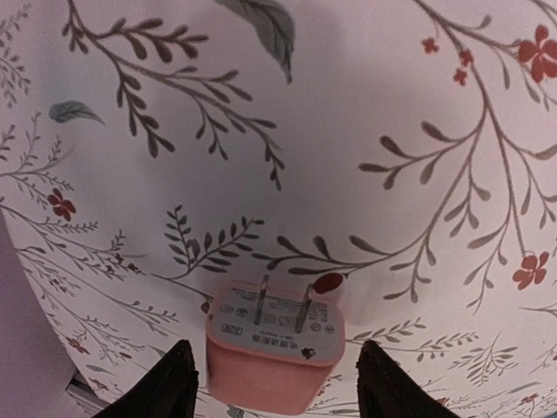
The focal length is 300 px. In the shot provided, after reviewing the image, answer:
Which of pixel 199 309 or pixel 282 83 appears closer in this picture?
pixel 282 83

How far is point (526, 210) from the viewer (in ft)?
0.23

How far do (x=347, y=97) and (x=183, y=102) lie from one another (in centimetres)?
4.1

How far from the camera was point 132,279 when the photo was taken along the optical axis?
4.20 inches

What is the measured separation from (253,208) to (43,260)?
0.386 ft

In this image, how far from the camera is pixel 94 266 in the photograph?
0.11 metres

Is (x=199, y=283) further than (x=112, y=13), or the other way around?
(x=199, y=283)

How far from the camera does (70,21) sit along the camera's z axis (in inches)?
2.42

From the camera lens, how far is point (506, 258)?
0.08 meters

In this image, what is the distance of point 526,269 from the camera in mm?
81

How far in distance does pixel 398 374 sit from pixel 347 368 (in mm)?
56

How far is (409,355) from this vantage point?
109 millimetres

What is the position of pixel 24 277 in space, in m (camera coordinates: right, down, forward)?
(-0.151, 0.044, 0.131)

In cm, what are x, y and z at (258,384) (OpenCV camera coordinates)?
(-0.6, 5.7, 8.2)

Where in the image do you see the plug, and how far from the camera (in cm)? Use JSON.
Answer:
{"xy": [270, 347], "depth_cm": 7.7}

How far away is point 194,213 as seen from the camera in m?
0.09

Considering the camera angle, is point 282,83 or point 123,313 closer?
point 282,83

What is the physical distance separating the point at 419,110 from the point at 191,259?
82mm
